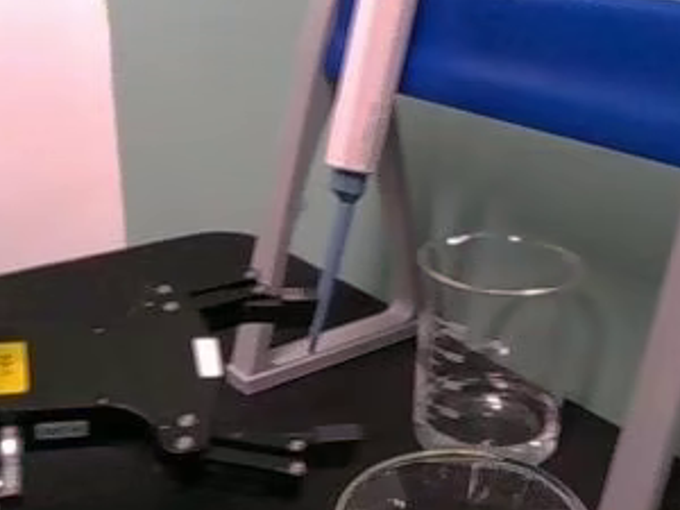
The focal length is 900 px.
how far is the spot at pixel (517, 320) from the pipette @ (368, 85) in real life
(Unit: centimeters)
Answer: 14.9
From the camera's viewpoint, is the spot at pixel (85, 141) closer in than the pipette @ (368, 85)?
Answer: no
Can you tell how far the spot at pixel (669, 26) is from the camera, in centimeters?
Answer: 36.9
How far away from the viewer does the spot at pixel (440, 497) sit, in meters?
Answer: 0.174
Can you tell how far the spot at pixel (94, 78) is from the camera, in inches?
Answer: 40.9
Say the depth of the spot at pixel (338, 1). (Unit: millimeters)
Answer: 523
